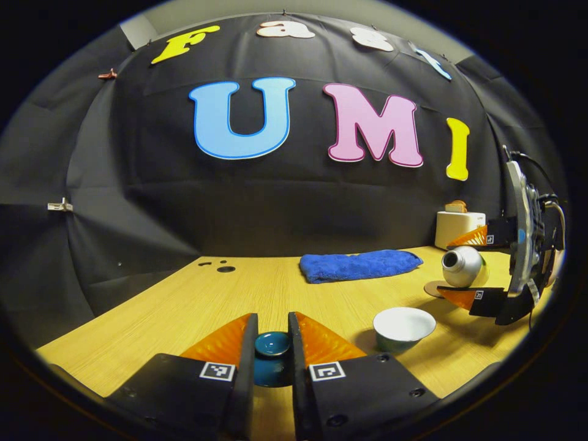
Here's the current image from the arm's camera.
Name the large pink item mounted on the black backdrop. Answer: A letter M
Find which of the point at (392,157) and the wooden table at (261,288) lies farther from the camera. Answer: the point at (392,157)
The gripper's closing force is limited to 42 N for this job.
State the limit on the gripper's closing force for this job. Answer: The gripper's closing force is limited to 42 N.
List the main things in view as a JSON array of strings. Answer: ["wooden table", "black cloth backdrop", "colored letters", "folded blue cloth", "white cup", "teal object between the gripper fingers", "gripper with orange fingers", "second gripper on the right", "silver-white rounded object", "white box-like object"]
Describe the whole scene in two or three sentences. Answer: A fisheye view shows a wooden table in front of a black cloth backdrop decorated with colorful letters. A gripper with orange-lined fingers is around a small teal object, with a white cup and a folded blue cloth on the table nearby. A second gripper reaches in from the right around a silver-white rounded object.
